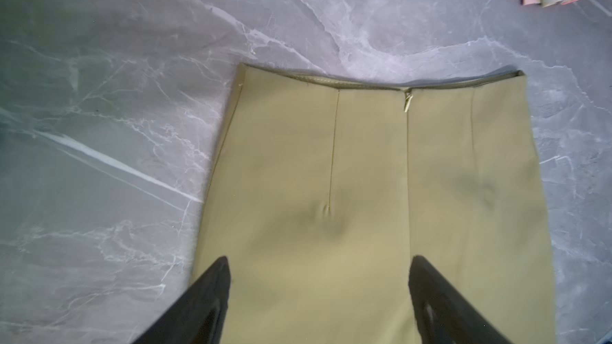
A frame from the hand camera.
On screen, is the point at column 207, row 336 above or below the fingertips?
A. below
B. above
A.

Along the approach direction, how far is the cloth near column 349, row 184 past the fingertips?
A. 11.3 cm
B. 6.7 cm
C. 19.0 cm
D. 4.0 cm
A.

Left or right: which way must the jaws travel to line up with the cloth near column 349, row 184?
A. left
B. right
B.

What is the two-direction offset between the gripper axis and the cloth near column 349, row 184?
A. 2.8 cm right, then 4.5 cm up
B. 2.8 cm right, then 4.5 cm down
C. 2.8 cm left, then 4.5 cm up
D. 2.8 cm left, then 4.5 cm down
B.

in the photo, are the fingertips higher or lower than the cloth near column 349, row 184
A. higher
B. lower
B.

